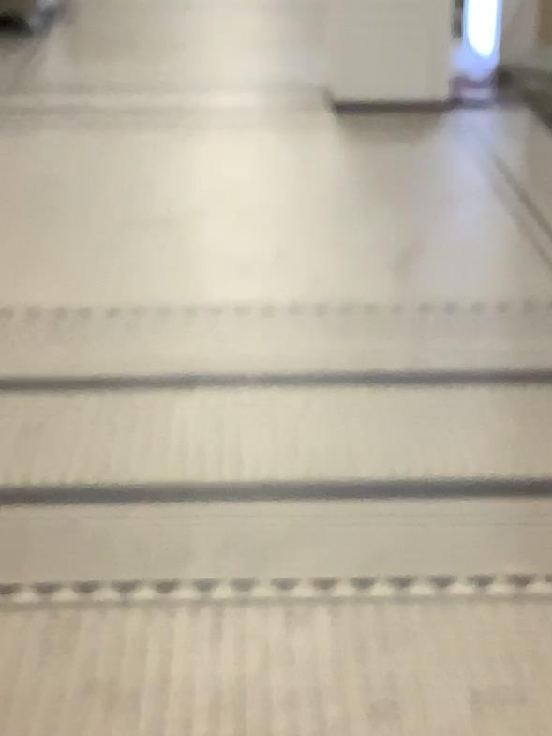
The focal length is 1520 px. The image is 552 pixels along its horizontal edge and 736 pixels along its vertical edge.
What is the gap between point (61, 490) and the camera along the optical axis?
340 centimetres

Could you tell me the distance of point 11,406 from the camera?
388cm

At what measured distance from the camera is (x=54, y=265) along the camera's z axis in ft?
16.3

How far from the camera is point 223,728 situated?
2.52 meters

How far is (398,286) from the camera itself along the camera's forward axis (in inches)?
187

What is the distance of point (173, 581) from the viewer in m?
3.00

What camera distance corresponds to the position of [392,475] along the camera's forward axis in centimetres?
346

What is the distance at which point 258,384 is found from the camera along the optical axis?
4014 millimetres

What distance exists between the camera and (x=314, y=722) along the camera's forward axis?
2531 mm
